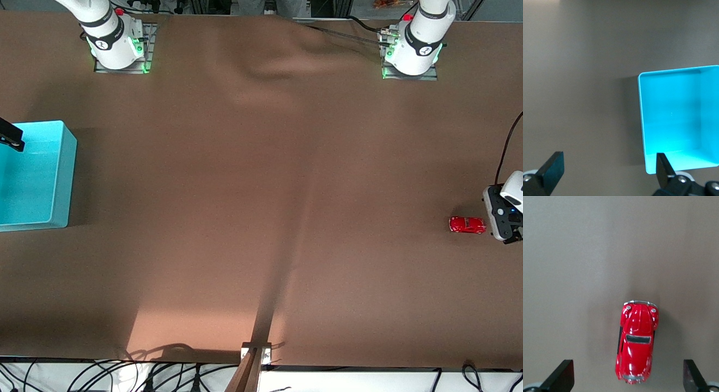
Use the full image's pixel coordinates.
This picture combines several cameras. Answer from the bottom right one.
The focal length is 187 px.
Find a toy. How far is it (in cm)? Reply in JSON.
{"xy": [637, 341], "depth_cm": 19.0}
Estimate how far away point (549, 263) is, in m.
0.22
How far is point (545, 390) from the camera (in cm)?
11.2
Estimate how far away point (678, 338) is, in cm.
23.8
